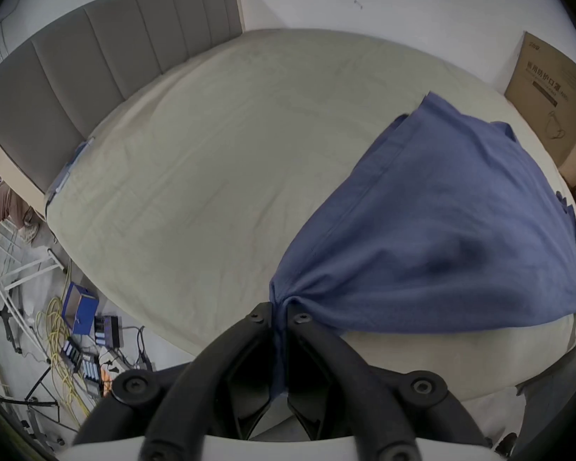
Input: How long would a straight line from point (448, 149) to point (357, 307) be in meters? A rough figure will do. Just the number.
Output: 0.25
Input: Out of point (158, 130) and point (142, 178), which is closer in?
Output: point (142, 178)
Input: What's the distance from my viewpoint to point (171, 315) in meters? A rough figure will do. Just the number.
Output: 0.13
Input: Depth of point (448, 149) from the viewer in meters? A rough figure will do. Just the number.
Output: 0.20
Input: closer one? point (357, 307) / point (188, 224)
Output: point (357, 307)
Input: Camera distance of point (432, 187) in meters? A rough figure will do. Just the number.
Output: 0.18
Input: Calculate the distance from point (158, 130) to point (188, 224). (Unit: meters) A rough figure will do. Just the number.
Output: 0.20
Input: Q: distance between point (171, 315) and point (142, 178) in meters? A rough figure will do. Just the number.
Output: 0.16
